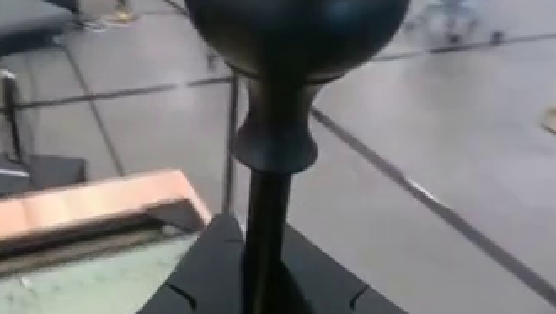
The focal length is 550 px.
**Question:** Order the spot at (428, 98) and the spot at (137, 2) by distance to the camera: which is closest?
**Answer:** The spot at (428, 98) is nearer.

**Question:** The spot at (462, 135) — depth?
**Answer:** The depth is 2.89 meters.

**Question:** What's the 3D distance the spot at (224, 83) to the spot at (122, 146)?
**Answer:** My estimate is 0.91 meters.

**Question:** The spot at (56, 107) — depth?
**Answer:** Somewhere near 2.74 meters.

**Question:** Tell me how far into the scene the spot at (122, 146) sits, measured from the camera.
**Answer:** Somewhere near 2.47 meters.

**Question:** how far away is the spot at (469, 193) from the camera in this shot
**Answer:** Around 2.43 meters.

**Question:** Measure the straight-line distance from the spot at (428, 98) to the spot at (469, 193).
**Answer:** Around 0.95 meters.

